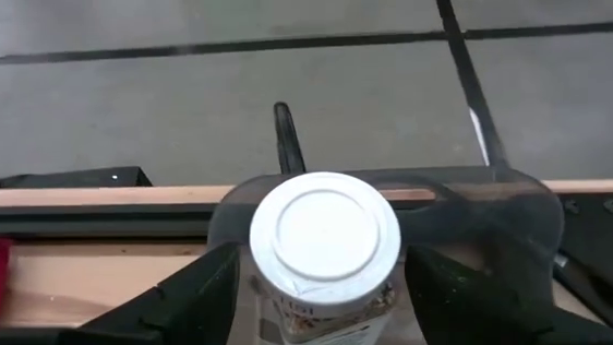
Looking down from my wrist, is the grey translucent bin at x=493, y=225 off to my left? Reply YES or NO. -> NO
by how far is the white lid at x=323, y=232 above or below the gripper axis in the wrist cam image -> 0.8 cm up
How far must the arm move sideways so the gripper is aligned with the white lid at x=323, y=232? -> 0.1 cm left
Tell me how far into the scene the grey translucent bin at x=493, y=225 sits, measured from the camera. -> approximately 17.6 cm
